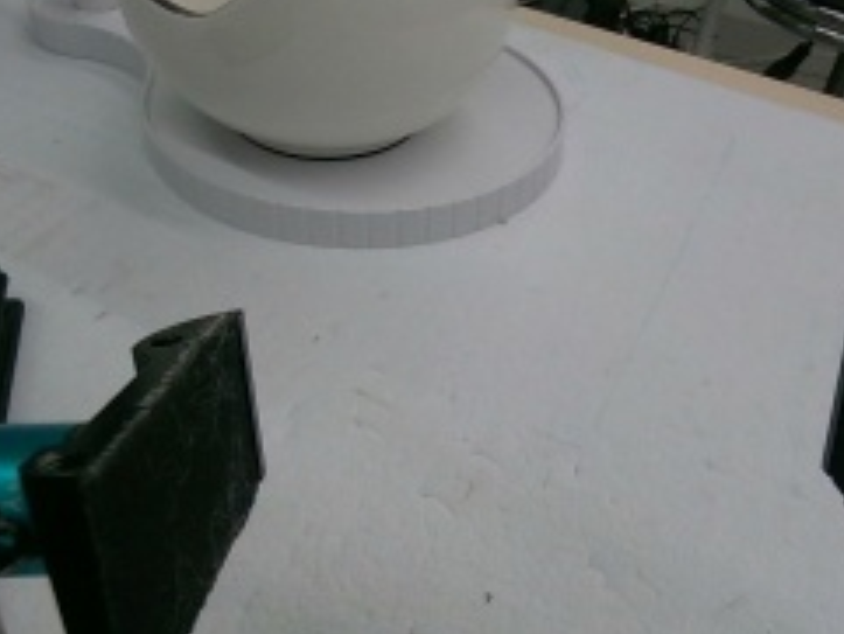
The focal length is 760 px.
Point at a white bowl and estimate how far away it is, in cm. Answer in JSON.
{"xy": [327, 61], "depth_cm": 22.3}
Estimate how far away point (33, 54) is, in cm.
33.3
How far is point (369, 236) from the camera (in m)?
0.258
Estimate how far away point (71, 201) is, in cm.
26.4
